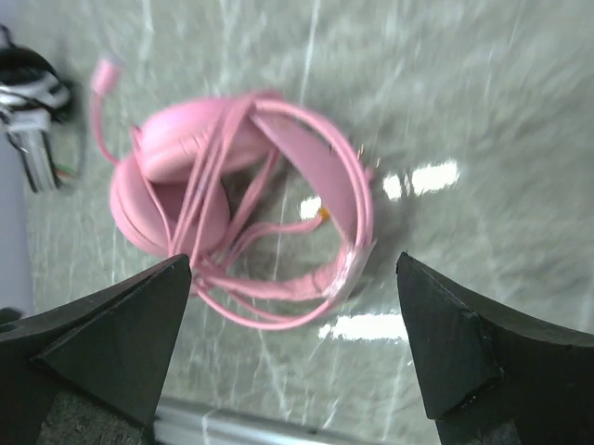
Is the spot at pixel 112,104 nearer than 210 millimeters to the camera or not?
No.
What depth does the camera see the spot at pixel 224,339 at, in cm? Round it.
~37 centimeters.
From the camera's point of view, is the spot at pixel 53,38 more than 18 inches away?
Yes.
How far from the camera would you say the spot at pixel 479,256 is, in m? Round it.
~0.23 meters.
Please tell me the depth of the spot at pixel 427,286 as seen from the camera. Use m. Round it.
~0.11 meters.
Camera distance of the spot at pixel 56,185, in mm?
~539 millimeters.
